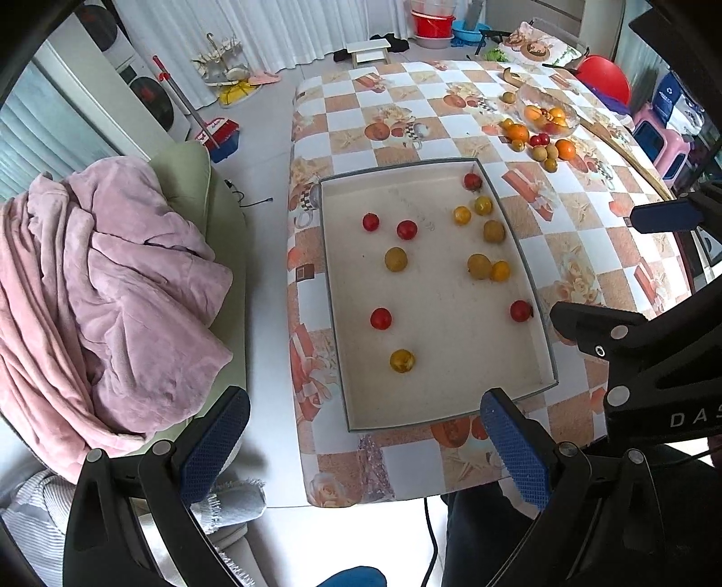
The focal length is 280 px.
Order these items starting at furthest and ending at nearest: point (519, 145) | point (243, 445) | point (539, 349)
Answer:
point (243, 445) > point (519, 145) > point (539, 349)

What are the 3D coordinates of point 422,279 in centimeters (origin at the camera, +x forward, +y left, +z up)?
(29.7, -6.4, 3.2)

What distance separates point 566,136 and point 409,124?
29.0 cm

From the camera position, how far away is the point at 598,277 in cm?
26.7

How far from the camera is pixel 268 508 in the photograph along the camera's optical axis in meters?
0.745

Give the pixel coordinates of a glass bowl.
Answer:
[548, 109]

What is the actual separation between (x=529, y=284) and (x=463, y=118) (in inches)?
12.93

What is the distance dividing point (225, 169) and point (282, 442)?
1.380 meters

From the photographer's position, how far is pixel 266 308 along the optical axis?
0.949 metres

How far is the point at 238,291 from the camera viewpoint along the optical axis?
783 mm

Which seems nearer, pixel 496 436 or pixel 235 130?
pixel 496 436

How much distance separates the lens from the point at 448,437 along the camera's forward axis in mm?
252

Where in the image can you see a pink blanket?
(104, 280)

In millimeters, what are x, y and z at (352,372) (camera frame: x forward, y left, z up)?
(280, 12, -66)

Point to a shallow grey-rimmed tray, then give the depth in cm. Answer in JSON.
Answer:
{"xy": [332, 289], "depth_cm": 28.5}

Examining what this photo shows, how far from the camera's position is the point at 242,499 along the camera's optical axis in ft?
1.857

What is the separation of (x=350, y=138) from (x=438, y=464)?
1.536ft

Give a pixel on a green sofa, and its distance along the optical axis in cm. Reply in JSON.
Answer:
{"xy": [221, 217], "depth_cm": 72.8}

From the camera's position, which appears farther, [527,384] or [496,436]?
[527,384]

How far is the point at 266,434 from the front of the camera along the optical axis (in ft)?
2.694

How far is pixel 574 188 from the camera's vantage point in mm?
308
